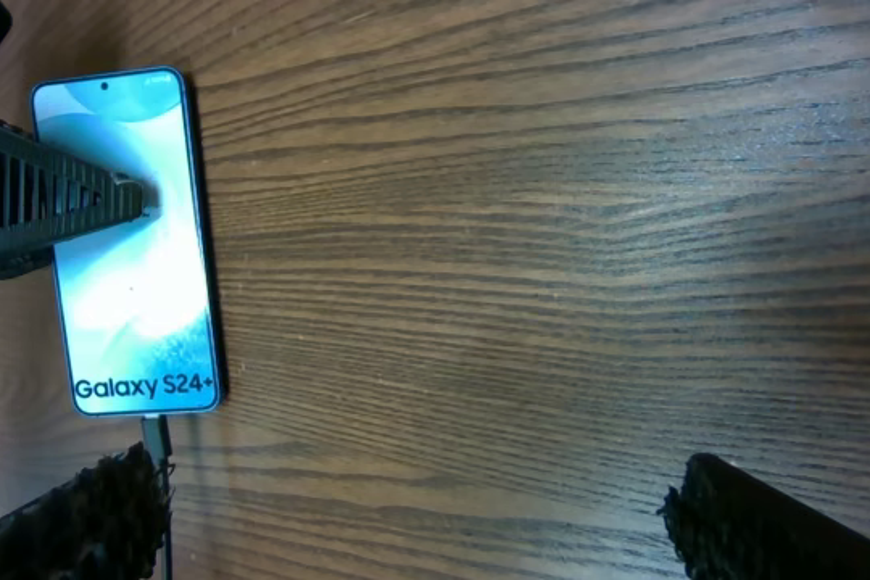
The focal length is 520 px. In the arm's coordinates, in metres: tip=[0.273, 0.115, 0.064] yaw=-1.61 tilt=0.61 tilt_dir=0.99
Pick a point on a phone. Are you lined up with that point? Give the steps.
Phone: pixel (136, 289)
Where the gripper would land, going straight down: (559, 375)
Error right in the picture ≈ -0.201 m
Error up in the picture ≈ 0.013 m
Picture right, in the arm's axes = (cos(yaw), sin(yaw)) = (cos(-1.61), sin(-1.61)) = (-0.039, -0.999)
Picture up, in the arm's axes = (-sin(yaw), cos(yaw)) = (0.999, -0.039)
Move = error right * picture right + error up * picture up = -0.201 * (-0.039, -0.999) + 0.013 * (0.999, -0.039) = (0.021, 0.200) m
Goal = tip + move = (0.273, 0.115) + (0.021, 0.200) = (0.294, 0.315) m
Distance to move = sqrt(0.021^2 + 0.200^2) = 0.201 m
Lined up (within 0.02 m)? 0.201 >= 0.02, so no
